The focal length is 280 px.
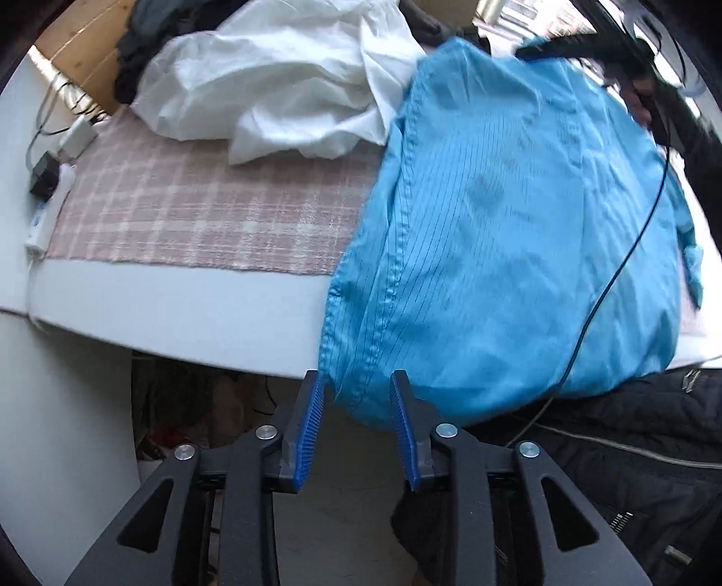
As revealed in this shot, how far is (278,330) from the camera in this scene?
0.20m

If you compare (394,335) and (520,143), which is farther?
(520,143)

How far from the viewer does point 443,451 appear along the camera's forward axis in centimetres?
7.2

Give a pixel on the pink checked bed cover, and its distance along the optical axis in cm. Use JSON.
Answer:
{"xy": [190, 212], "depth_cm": 20.5}

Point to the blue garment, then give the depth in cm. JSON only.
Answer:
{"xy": [510, 235], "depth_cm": 19.5}

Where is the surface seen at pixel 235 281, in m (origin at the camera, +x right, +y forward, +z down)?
(-0.094, 0.198, -0.016)

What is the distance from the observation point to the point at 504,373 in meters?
0.17

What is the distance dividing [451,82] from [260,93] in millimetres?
191

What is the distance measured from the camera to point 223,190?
0.686 ft

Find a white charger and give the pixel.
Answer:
[78,138]

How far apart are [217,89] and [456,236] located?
0.784ft

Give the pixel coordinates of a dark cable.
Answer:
(627,253)

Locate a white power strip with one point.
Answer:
(53, 202)

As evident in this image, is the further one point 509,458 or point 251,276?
point 251,276

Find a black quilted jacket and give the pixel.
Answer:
(632, 433)

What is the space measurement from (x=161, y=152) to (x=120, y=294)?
6.21 inches

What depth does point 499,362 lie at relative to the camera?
0.556 feet

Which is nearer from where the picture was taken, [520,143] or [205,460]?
[205,460]

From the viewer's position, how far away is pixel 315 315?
0.648 ft

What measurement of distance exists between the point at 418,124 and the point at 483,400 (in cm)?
22.6

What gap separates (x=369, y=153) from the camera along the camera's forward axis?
221 millimetres

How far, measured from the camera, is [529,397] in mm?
168

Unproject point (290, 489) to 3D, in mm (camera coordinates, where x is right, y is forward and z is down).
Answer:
(-19, 64, 53)
